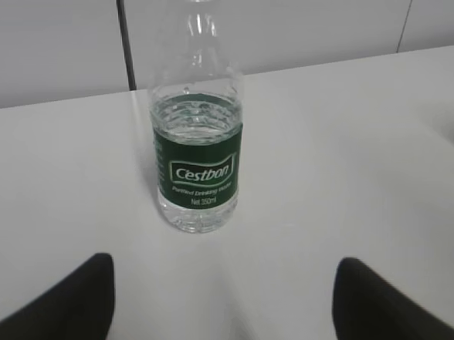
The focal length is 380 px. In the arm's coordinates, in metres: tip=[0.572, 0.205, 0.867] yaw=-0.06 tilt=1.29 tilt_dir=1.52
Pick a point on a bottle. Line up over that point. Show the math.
Bottle: pixel (198, 154)
Where the gripper would land: below the picture
Error right in the picture ≈ -0.017 m
Error up in the picture ≈ 0.107 m
Picture right, in the arm's axes = (cos(yaw), sin(yaw)) = (cos(-0.06), sin(-0.06)) = (0.998, -0.060)
Picture up, in the arm's axes = (-sin(yaw), cos(yaw)) = (0.060, 0.998)
Move = error right × picture right + error up × picture up = -0.017 × (0.998, -0.060) + 0.107 × (0.060, 0.998) = (-0.011, 0.108) m
Target = tip + move = (0.572, 0.205) + (-0.011, 0.108) = (0.561, 0.313) m
Distance to move = √((-0.011)² + 0.108²) = 0.109 m
Lined up before moving (within 0.02 m)? 0.109 ≥ 0.02, so no
